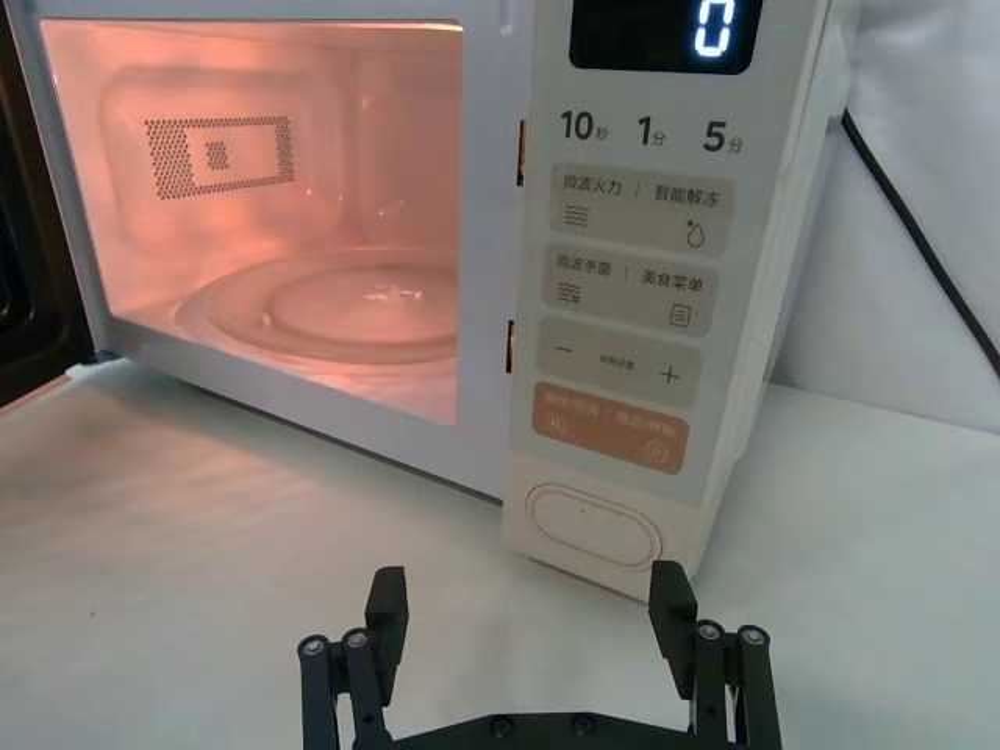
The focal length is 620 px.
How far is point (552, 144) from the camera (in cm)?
19.9
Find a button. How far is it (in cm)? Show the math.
Location: (594, 527)
Opposite edges: (528, 500), (659, 552)
Apparent span = sqrt((659 - 528)^2 + (552 - 500)^2) = 141 px
Real span ≈ 5.6 cm
Depth = focal length * real span / apparent span = 620 * 5.6 / 141 = 24.6 cm
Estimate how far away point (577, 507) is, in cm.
24.9
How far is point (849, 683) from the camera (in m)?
0.238
